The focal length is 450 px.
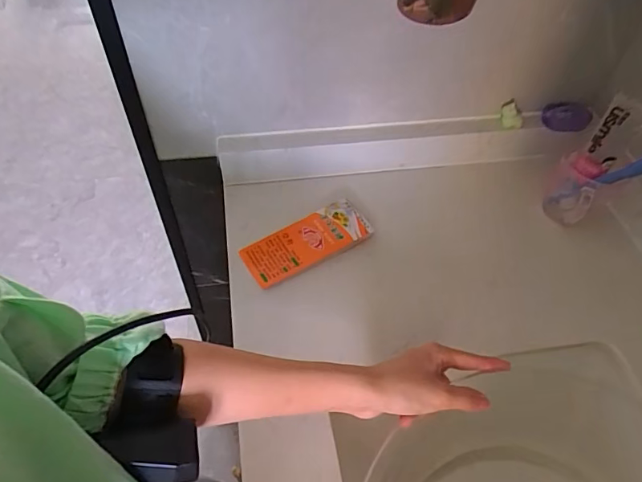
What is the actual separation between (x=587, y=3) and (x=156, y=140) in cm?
53.2

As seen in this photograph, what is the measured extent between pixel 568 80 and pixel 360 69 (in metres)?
0.299

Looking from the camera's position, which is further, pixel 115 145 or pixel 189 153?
pixel 115 145

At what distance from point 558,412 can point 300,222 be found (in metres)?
0.336

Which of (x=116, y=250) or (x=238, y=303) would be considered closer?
(x=238, y=303)

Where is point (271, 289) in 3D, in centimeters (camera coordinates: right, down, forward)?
(-5.4, 5.3, 49.3)

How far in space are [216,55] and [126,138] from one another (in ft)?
5.072

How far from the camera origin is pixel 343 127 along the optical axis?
1.912ft

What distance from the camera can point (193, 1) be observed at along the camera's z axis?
16.97 inches

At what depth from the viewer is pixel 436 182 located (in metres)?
0.630

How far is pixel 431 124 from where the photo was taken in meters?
0.608

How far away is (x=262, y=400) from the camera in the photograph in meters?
0.328

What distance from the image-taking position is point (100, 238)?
5.173 ft

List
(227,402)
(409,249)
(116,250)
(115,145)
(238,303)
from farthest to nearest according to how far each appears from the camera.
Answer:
(115,145)
(116,250)
(409,249)
(238,303)
(227,402)

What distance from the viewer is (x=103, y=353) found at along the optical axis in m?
0.277

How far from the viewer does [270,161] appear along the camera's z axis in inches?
22.45

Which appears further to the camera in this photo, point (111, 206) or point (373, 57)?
point (111, 206)

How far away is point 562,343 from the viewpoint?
483 mm

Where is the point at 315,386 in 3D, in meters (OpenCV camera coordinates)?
(-0.004, 0.109, 0.342)

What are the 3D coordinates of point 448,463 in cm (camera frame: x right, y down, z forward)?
(11.9, 20.9, 43.1)

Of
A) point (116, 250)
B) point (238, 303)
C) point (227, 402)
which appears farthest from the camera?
point (116, 250)

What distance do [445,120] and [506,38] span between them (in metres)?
0.115

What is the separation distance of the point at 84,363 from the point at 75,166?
1677 millimetres
